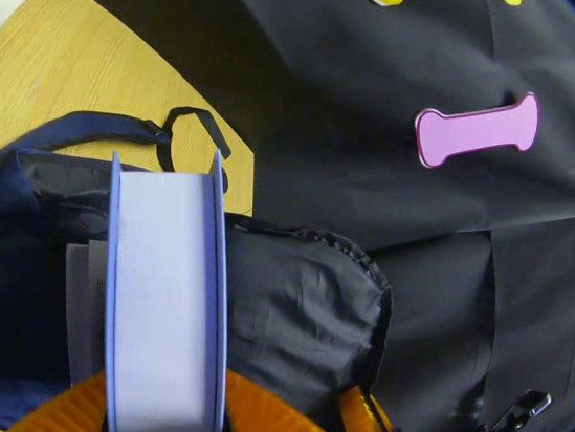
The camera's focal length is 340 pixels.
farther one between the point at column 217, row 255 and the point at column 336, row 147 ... The point at column 336, row 147.
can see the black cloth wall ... Yes.
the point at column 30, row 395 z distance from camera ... 170mm.
